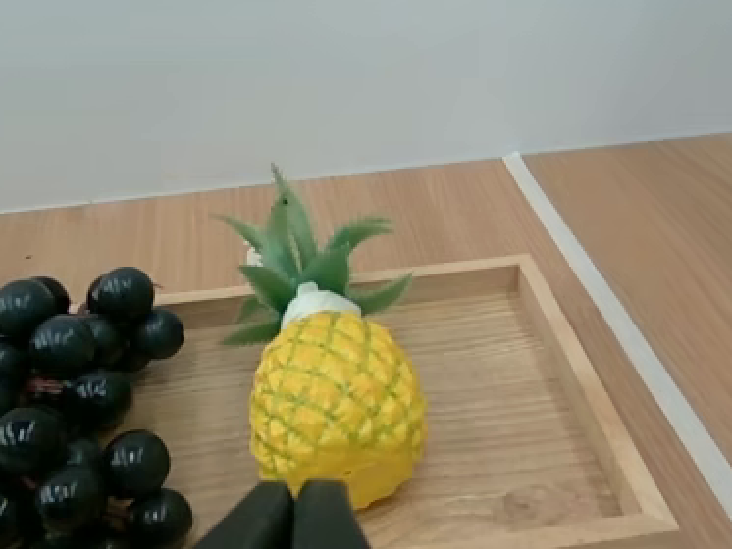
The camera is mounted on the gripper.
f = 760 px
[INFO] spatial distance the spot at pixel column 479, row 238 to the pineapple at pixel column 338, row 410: 21 cm.
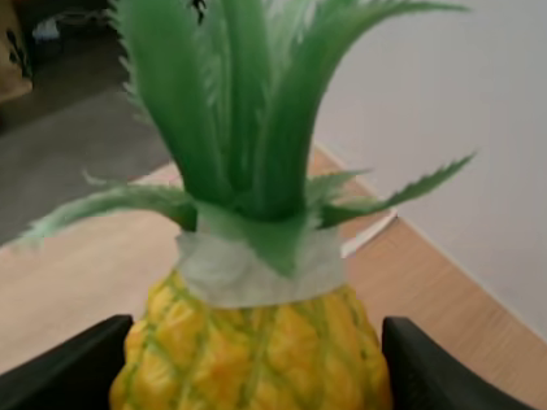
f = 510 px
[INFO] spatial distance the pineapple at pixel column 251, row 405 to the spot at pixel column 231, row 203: 3 cm.
